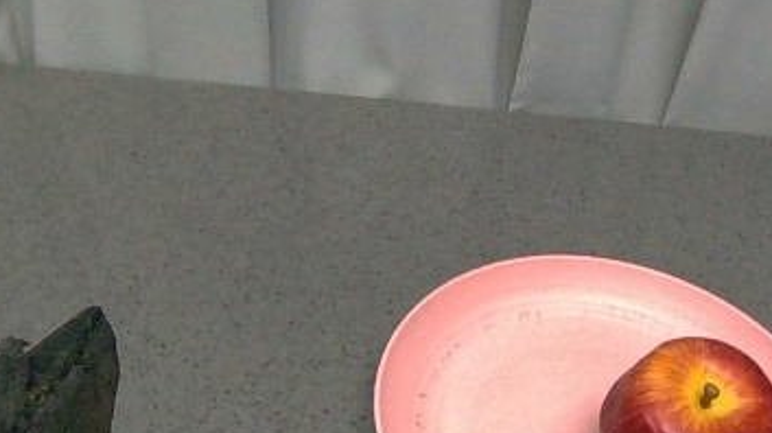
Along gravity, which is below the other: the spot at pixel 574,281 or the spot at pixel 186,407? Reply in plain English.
The one that's lower is the spot at pixel 186,407.
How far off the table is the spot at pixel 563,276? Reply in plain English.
The spot at pixel 563,276 is 2.5 centimetres above the table.
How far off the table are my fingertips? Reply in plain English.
To bring its tips level with the table, the hand must descend 27.9 centimetres.
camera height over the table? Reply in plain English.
The camera is 34.9 centimetres above the table.
